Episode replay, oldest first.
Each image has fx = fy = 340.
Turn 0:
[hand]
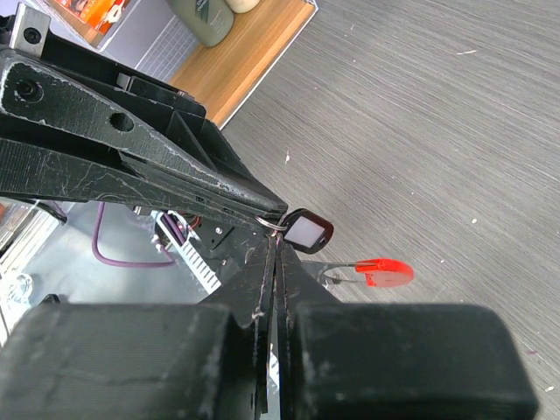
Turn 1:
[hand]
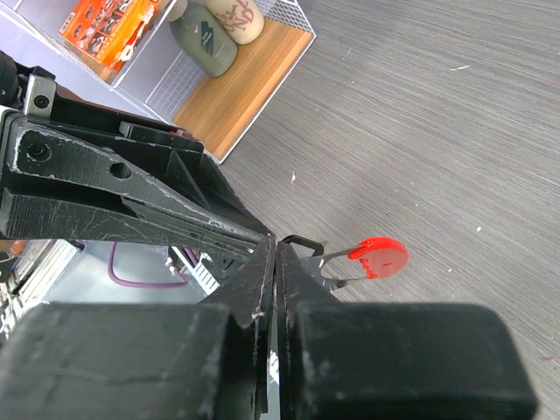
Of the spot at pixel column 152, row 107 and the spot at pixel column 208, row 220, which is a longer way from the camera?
The spot at pixel column 152, row 107.
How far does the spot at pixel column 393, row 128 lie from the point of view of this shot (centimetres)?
51.1 cm.
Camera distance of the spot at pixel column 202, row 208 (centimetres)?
17.2 cm.
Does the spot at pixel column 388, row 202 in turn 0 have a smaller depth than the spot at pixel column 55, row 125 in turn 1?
Nope.
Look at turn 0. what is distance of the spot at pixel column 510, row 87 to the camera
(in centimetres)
43.5 cm.
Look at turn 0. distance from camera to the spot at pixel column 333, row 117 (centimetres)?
53.1 cm.
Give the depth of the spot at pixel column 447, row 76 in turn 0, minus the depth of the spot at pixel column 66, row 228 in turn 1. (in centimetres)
31.1 cm.
